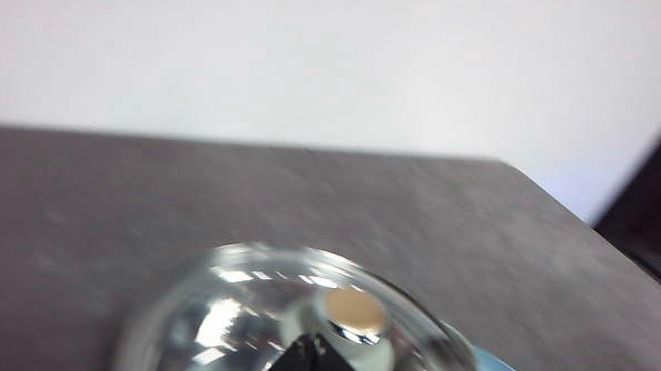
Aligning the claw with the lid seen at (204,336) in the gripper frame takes 7.6 centimeters left and 11.5 centimeters down.
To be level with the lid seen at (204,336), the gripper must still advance 20.3 centimeters.
